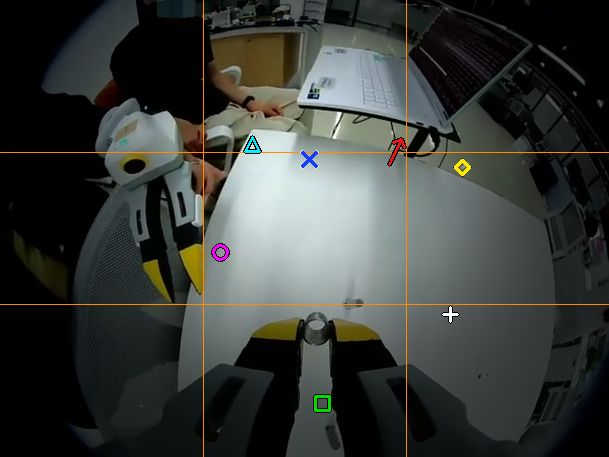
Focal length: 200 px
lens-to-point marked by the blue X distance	381 millimetres
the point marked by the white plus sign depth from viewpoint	284 millimetres
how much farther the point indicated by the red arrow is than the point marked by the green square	1223 millimetres
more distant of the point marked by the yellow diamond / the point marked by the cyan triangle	the point marked by the yellow diamond
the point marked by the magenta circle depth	299 millimetres
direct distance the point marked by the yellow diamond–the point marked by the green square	2193 millimetres
